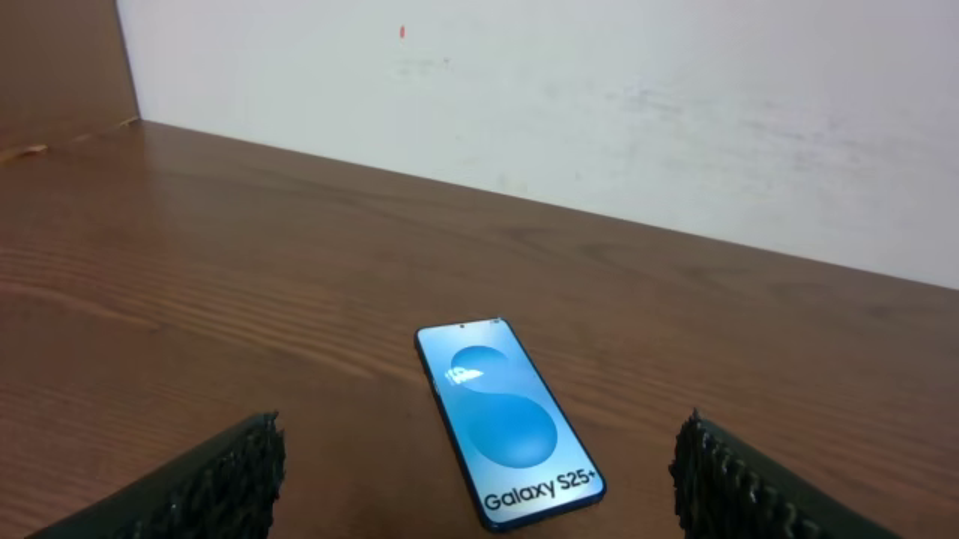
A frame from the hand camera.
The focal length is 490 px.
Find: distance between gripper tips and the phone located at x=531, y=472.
Approximately 0.199 meters.
